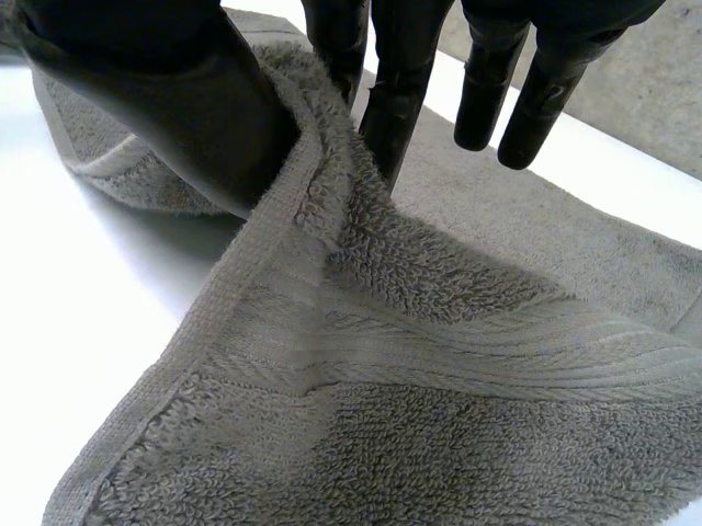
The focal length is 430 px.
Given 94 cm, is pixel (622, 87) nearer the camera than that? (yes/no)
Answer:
Yes.
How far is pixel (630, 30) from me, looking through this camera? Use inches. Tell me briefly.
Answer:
Seen from the camera, pixel (630, 30) lies at a depth of 21.3 in.
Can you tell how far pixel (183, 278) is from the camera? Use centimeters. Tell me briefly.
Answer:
Pixel (183, 278) appears at a camera distance of 32.2 cm.
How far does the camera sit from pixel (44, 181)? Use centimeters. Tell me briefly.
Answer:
Pixel (44, 181) appears at a camera distance of 35.7 cm.
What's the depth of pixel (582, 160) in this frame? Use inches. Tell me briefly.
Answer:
Looking through the camera, pixel (582, 160) is about 20.6 in away.
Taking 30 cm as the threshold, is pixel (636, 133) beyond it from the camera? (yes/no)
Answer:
Yes.
